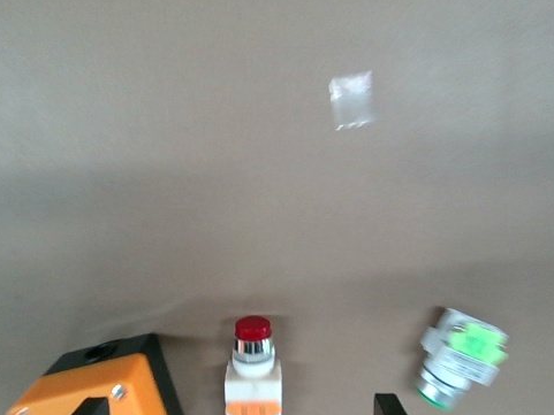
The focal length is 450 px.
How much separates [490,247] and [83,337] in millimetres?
280

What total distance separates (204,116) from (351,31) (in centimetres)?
10.1

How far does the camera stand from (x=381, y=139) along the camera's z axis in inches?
11.06

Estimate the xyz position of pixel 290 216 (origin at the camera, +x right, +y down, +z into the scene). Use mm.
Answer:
(9, 6, 287)

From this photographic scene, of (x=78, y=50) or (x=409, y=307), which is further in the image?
(x=409, y=307)

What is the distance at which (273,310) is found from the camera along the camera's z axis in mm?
298

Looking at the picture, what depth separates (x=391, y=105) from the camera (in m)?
0.278

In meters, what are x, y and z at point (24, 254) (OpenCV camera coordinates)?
(-0.164, 0.031, 0.286)

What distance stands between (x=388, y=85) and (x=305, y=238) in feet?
0.351

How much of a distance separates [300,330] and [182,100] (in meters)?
0.168

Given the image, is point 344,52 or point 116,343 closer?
point 344,52

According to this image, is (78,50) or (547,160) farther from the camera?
(547,160)

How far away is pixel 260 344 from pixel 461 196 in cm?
15.9

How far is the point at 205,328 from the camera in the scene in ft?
0.979

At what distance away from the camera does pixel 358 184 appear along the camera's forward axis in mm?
285

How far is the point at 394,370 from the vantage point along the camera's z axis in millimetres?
308

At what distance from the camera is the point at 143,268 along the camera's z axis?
29.0 centimetres

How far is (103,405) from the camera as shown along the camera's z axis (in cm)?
14.0

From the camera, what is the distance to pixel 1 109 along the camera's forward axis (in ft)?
0.887

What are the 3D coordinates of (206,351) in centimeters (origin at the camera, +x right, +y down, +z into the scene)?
(-4.8, 9.9, 30.1)

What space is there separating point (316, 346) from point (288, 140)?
0.462 ft
